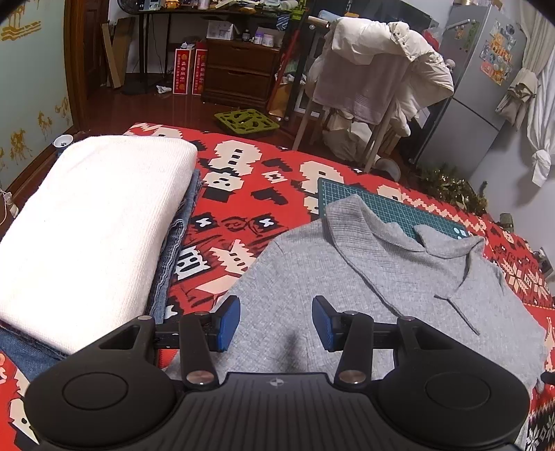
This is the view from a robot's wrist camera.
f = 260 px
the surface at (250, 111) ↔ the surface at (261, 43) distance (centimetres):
49
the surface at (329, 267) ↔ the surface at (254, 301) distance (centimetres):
8
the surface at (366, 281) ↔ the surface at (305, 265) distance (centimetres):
7
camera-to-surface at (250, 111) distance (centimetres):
149
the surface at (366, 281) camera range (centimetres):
25
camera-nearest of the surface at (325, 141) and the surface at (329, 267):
surface at (329, 267)
